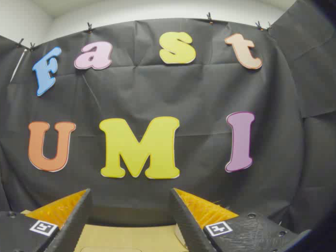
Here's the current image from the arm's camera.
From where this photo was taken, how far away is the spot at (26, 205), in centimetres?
approx. 55.0 centimetres
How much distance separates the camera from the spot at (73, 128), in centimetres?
approx. 67.9 centimetres
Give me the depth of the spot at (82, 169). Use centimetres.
approx. 63.3 centimetres
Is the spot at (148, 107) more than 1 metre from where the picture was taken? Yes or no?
no
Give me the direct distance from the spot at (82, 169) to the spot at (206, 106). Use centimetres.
approx. 65.9 centimetres
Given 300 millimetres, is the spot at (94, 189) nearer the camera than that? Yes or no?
no
